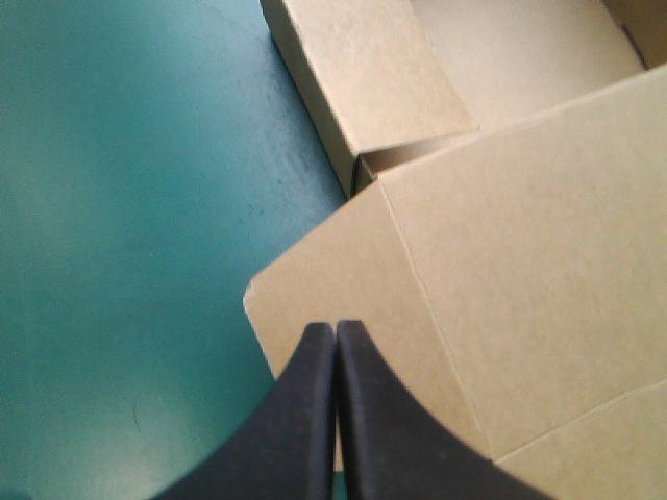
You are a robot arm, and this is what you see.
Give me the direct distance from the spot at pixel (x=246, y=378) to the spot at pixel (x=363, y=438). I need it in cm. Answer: 29.5
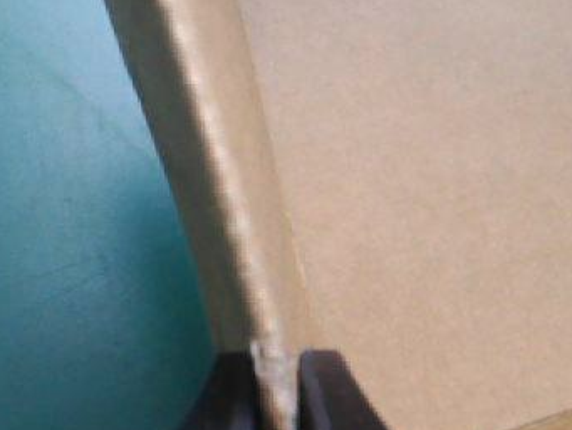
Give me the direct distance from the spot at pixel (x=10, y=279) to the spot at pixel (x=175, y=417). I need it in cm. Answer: 8.1
